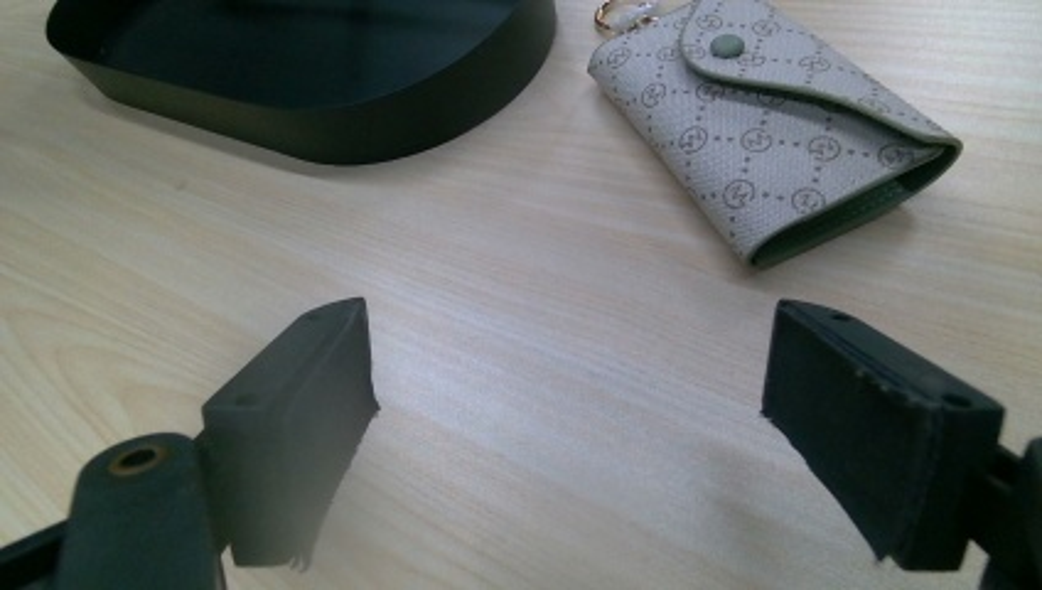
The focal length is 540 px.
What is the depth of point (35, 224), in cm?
24.1
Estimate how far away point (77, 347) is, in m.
0.197
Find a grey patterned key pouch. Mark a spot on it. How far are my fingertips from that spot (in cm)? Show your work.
Where the fingertips would meet: pixel (562, 325), depth ≈ 11.2 cm
Grey patterned key pouch: pixel (795, 146), depth ≈ 15.1 cm
Forward = object depth - fingertip depth = 15.1 - 11.2 = 3.9 cm
Right of the fingertips ≈ 6.9 cm
Down from the fingertips ≈ -4.9 cm
Distance = √(forward² + right² + down²) = √(3.9² + 6.9² + (-4.9)²) = 9.3 cm
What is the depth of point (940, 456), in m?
0.062
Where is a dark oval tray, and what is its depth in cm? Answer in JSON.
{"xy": [335, 79], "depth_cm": 24.8}
